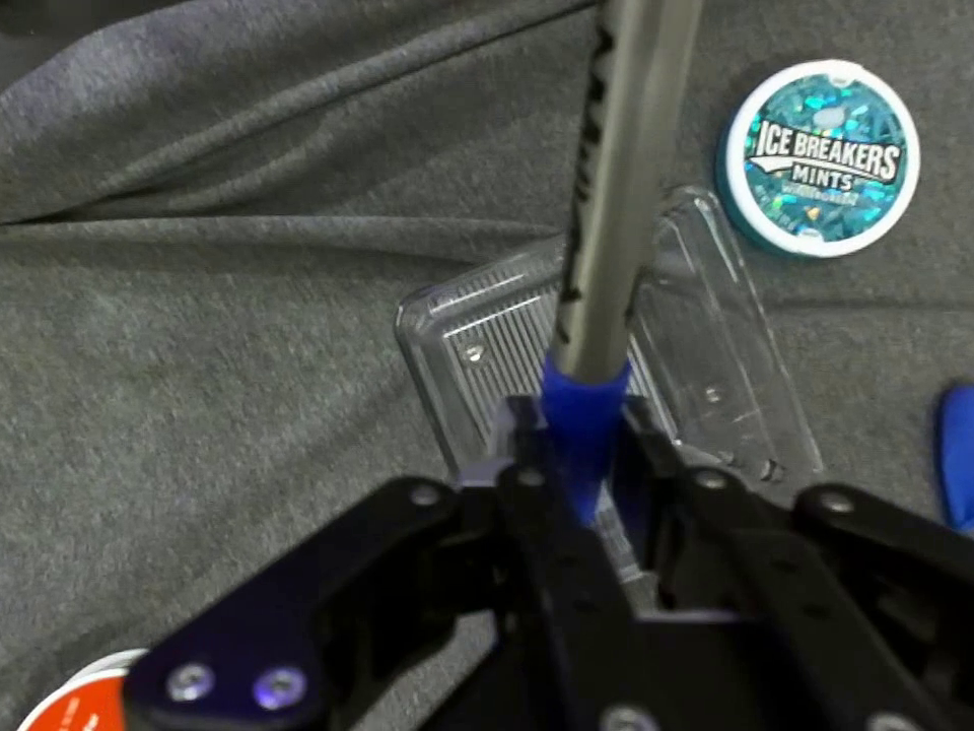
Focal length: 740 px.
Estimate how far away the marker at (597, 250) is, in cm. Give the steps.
Real size ~ 1.5 cm
Opposite edges: (568, 245), (649, 261)
Size in the image = sqrt((649 - 568)**2 + (261 - 245)**2) = 83 px
Depth = focal length * real size / size in the image = 740 * 1.5 / 83 = 13.4 cm
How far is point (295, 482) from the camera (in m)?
0.311
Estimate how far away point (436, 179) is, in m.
0.309
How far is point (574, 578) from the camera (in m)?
0.094
